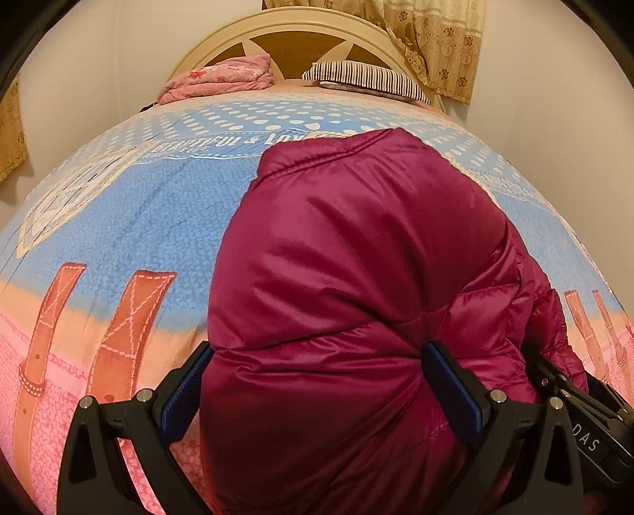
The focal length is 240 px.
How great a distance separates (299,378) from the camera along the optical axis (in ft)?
0.256

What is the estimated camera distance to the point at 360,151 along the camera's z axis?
0.319ft

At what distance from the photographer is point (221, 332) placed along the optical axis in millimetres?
88

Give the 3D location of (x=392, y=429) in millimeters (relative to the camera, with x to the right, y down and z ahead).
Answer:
(30, 64, 81)

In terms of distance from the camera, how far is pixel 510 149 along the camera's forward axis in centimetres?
118.1

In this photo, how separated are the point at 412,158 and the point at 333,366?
0.091m

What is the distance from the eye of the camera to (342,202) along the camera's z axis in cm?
8.6

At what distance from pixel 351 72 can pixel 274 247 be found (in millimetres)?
1252

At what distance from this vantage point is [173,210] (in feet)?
0.764

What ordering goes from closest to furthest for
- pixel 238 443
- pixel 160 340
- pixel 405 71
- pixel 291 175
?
pixel 238 443 < pixel 291 175 < pixel 160 340 < pixel 405 71

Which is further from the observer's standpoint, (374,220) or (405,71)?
(405,71)

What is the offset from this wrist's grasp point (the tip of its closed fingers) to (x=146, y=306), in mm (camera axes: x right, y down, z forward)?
(-133, -7, 24)

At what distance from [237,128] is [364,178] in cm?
46.6

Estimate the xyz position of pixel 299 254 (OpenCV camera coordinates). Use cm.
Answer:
(-0.6, -0.6, 8.5)

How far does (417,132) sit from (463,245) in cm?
59.7

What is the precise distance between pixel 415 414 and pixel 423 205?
0.086m

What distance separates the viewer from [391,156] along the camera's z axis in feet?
0.306

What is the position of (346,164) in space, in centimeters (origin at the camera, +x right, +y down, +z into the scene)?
(1.2, -4.3, 9.3)

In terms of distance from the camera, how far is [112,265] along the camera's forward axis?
6.90 inches

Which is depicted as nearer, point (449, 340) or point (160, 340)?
point (449, 340)

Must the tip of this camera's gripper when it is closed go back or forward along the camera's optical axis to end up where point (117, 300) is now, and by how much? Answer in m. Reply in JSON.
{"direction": "forward", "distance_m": 0.023}

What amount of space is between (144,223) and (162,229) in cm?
3.4

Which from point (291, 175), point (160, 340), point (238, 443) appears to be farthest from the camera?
point (160, 340)

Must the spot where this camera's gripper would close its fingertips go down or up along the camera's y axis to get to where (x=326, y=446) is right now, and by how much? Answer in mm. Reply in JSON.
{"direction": "down", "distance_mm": 30}

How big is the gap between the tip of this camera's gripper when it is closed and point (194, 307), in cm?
9.5

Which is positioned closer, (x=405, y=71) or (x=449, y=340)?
(x=449, y=340)

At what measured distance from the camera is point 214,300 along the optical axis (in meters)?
0.093
